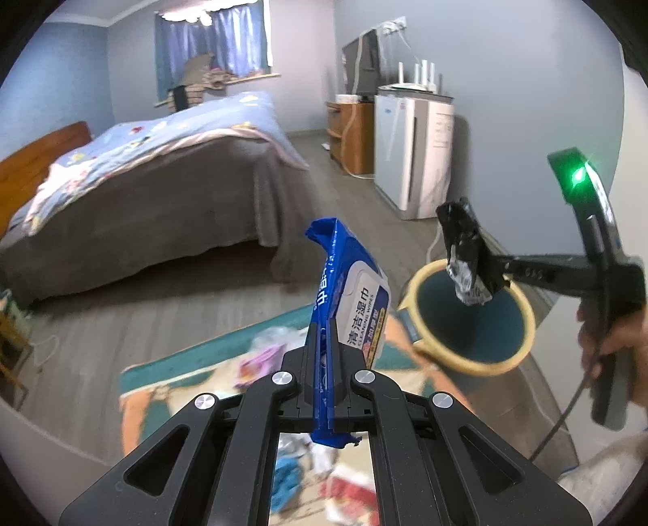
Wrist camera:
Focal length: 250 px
white appliance in frame:
Y
straight-line distance the surface at (224, 96) to the surface at (224, 407) (centimetres):
333.4
more distant of the surface at (379, 323) / the bin:
bin
bed (x, y):
(142, 182)
